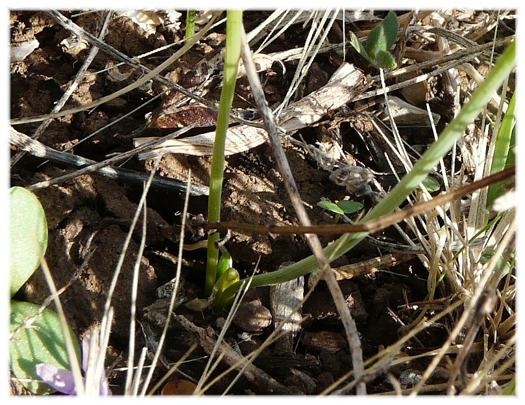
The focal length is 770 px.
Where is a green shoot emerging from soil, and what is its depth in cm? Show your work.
Pixel: (220, 141)
Edges: (206, 295), (235, 10)
Size in pixels = sqrt((235 - 206)**2 + (295 - 10)**2) = 286 px
Physical size ~ 7.5 cm
Distance from the camera = focal length * physical size / size in pixels = 770 * 7.5 / 286 = 20.2 cm
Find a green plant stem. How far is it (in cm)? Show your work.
Pixel: (406, 181)
Edges: (227, 292), (515, 56)
Size in pixels = sqrt((515 - 227)**2 + (292 - 56)**2) = 372 px
Physical size ~ 8.8 cm
Distance from the camera = focal length * physical size / size in pixels = 770 * 8.8 / 372 = 18.2 cm
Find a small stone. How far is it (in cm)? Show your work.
Pixel: (252, 316)
Edges: (233, 316), (271, 316)
Size in pixels = 271 - 233 = 38 px
Physical size ~ 1.1 cm
Distance from the camera = focal length * physical size / size in pixels = 770 * 1.1 / 38 = 22.3 cm
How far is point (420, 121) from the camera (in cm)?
28.2
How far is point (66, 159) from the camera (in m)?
0.240
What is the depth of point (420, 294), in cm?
24.7
